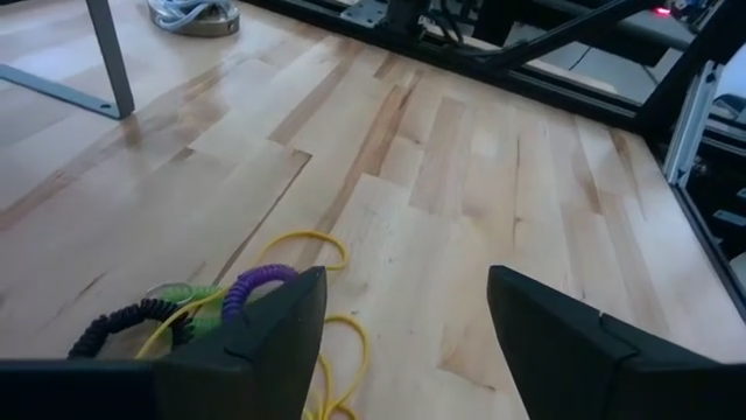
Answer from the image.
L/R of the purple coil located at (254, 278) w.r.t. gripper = left
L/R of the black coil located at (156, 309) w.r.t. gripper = left
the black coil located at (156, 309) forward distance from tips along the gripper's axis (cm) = 5.4
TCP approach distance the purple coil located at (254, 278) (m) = 0.080
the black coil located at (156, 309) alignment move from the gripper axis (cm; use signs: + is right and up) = [-11.4, -4.8]
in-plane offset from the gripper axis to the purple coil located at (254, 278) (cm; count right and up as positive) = [-7.5, -4.5]
